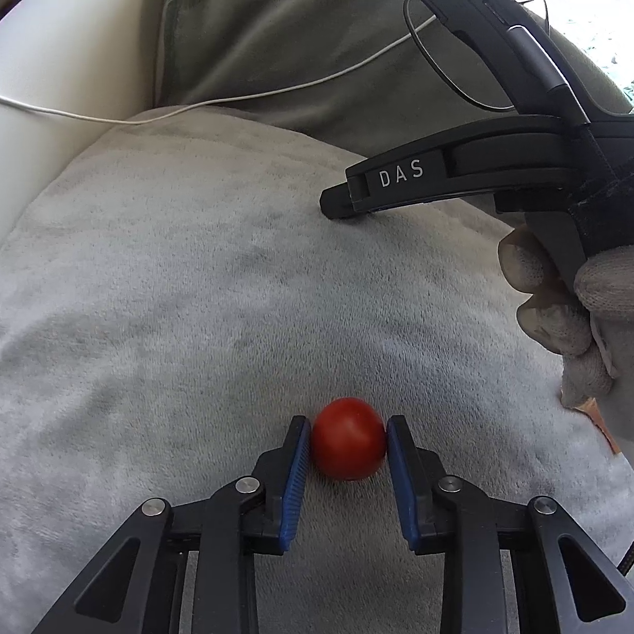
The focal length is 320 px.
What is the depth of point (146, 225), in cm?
13.7
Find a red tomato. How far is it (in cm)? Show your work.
Pixel: (347, 432)
Opposite edges: (348, 397), (348, 480)
Size in the image = 480 − 397 = 83 px
True size ≈ 3.0 cm
Distance = focal length × true size ÷ size in the image = 320 × 3.0 ÷ 83 = 11.6 cm
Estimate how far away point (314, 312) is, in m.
0.15
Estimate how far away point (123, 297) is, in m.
0.12
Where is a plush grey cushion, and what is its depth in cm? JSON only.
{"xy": [175, 301], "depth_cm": 12.8}
